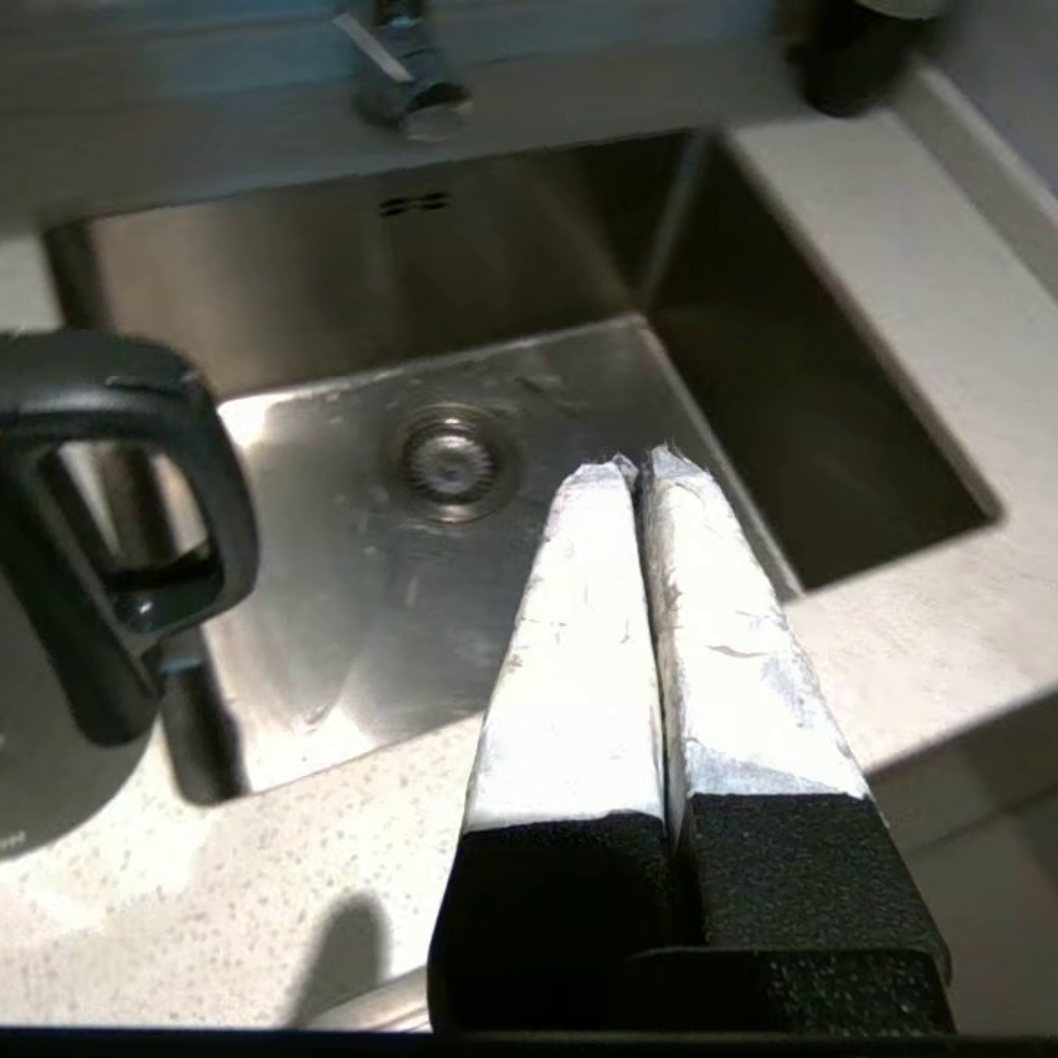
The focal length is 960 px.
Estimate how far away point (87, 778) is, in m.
0.390
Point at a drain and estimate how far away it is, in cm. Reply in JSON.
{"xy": [451, 450], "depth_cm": 81.2}
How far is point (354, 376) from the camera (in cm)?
81.8
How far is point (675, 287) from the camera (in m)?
0.843
